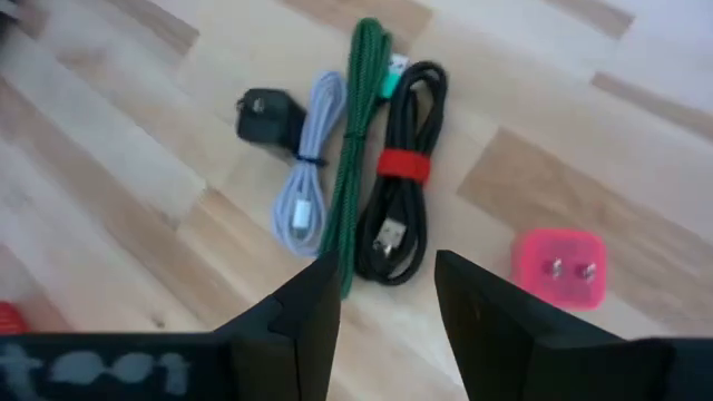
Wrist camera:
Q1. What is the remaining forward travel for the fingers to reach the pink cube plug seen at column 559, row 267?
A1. About 0.039 m.

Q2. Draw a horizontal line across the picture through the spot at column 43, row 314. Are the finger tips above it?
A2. Yes.

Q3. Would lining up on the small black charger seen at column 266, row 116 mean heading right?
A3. No.

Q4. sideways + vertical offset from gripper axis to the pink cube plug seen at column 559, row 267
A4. Right by 0.076 m, down by 0.023 m.

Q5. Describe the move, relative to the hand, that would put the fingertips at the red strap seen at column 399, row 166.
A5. Right by 0.011 m, up by 0.008 m, forward by 0.092 m.

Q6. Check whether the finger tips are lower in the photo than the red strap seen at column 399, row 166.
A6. Yes.

